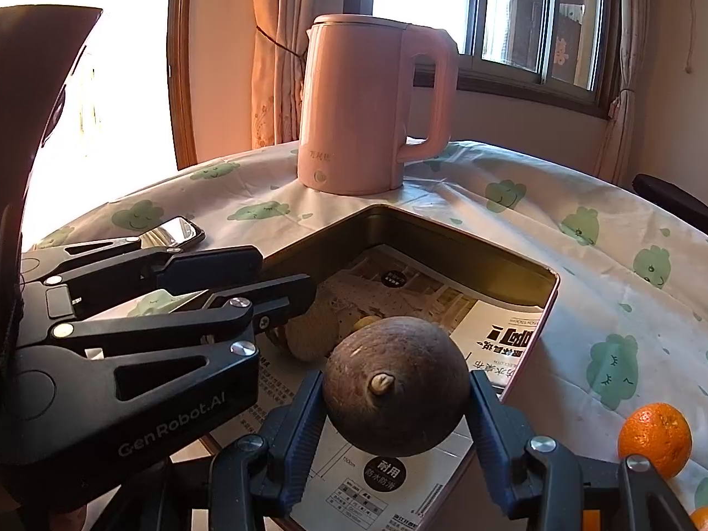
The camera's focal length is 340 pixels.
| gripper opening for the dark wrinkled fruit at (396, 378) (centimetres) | 4.5 |
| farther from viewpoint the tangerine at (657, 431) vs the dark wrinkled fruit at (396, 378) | tangerine |
